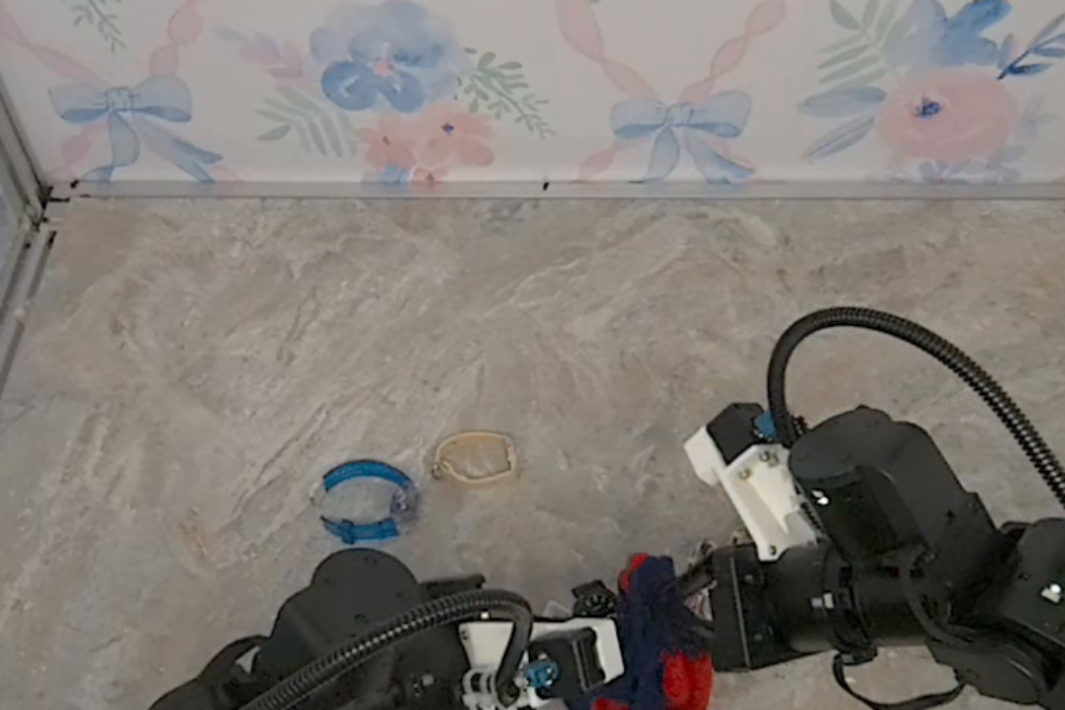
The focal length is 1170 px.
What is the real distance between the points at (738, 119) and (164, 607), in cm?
72.6
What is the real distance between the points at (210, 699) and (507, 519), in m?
0.420
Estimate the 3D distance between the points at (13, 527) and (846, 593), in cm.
71.3
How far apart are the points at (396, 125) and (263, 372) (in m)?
0.298
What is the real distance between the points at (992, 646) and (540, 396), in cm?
58.0
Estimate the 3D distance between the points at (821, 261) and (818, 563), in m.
0.599
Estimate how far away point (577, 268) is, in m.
1.176
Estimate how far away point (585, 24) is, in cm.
112.0
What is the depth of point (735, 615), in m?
0.633
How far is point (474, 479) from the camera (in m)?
1.012
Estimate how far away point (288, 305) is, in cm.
114.0
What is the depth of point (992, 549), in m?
0.578
